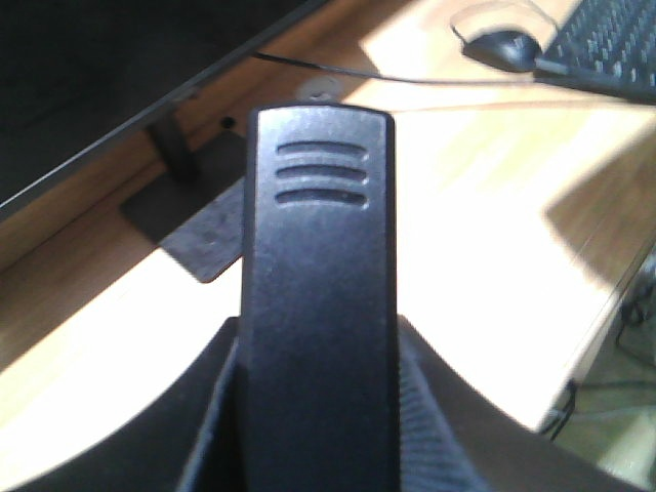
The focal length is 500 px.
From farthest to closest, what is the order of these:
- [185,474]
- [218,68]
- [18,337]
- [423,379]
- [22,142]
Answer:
[18,337] → [218,68] → [22,142] → [423,379] → [185,474]

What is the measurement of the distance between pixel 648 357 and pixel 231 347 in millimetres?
1370

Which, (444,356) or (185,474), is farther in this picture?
(444,356)

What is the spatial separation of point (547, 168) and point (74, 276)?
1.719 ft

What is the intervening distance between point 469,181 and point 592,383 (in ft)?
2.903

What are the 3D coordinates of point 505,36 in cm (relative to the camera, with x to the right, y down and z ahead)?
(25.1, -24.9, 66.3)

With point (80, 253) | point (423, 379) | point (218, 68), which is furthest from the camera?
point (80, 253)

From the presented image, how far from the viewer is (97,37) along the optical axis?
1.304ft

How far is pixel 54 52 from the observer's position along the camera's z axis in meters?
0.381

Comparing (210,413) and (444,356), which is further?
(444,356)

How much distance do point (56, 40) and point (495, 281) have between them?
1.298 feet

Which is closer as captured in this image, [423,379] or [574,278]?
[423,379]

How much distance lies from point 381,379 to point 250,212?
3.9 cm

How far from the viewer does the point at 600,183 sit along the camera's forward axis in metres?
0.489

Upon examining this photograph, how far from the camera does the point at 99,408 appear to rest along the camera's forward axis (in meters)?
0.461

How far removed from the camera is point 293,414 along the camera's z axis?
0.077 meters

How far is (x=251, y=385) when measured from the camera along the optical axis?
8.7 centimetres

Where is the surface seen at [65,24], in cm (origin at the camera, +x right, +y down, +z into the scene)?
(-18.3, -15.1, 37.8)

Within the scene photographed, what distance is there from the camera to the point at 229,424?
0.244 ft

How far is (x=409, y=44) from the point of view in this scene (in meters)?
0.751

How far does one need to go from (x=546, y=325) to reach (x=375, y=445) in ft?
1.244

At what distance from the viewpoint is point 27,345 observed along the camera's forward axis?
0.530 metres

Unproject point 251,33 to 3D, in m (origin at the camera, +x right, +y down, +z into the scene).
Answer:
(-0.059, -0.187, 0.492)
